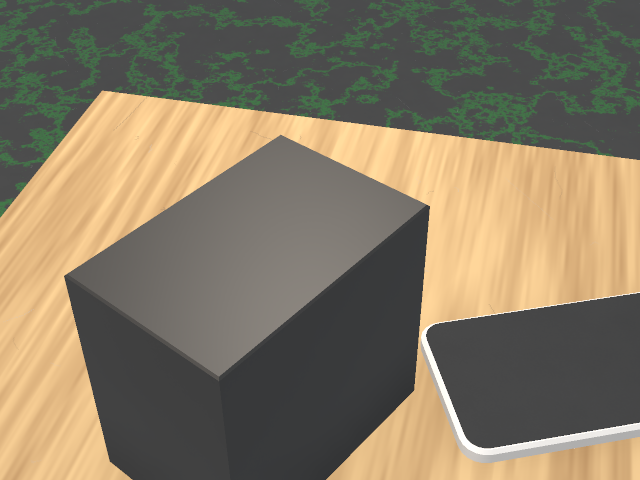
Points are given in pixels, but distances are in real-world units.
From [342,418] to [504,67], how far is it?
172.0 centimetres

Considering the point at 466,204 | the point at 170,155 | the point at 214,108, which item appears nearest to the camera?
the point at 466,204

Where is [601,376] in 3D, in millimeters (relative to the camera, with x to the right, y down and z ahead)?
(116, 56, 390)

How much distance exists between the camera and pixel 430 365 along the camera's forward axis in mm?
398

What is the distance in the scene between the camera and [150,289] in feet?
0.98

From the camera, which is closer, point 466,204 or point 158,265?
point 158,265

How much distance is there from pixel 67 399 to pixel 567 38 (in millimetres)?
1862

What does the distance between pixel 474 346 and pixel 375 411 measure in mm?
59

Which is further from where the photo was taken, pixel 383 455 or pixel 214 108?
pixel 214 108

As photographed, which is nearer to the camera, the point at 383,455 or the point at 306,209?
the point at 306,209

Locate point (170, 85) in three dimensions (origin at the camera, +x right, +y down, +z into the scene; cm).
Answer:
(-30.4, -31.5, 192.8)

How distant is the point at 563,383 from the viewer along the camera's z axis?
1.270 feet

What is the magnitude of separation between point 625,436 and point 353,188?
148 mm

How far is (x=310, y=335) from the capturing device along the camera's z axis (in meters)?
0.30

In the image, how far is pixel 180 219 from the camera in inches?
12.81

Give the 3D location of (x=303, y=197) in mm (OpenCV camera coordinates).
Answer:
(-6, -15, 334)

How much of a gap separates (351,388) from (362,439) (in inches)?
1.50

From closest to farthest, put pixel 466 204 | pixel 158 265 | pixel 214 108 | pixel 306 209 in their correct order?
pixel 158 265
pixel 306 209
pixel 466 204
pixel 214 108

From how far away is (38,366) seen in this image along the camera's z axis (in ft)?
1.34

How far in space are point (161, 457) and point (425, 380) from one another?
12.3 centimetres

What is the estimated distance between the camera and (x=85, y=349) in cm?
32.5

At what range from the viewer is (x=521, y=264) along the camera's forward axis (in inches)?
17.93

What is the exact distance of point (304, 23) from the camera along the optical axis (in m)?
2.13
